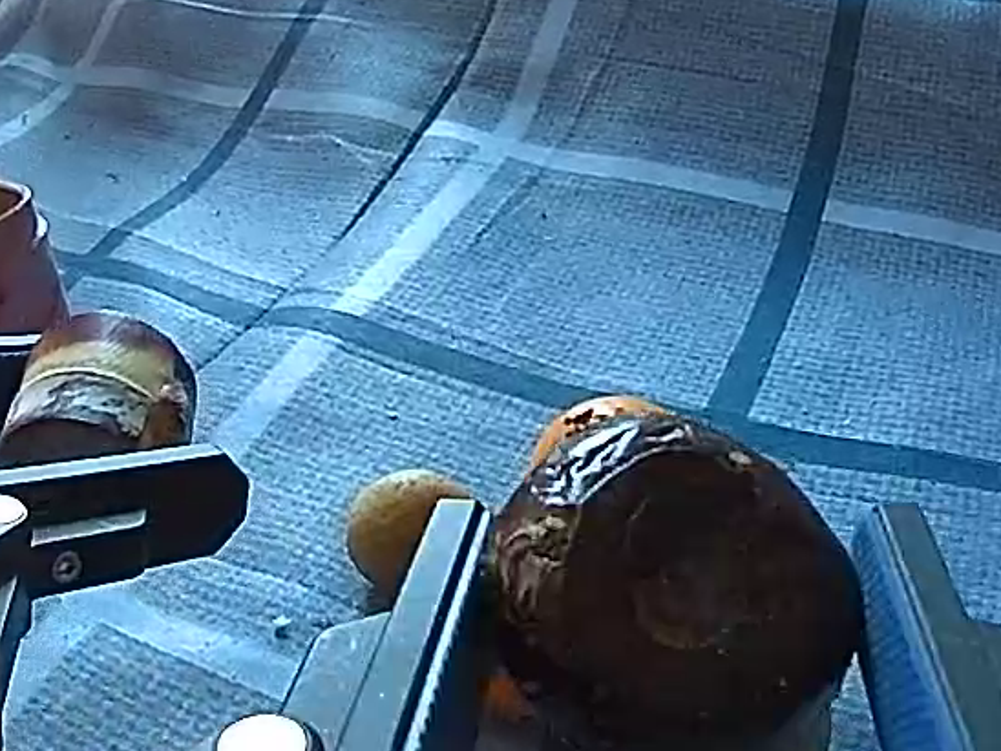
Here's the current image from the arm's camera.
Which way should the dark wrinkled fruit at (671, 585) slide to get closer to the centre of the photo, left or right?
left

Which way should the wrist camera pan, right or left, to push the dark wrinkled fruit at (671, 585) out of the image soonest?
left

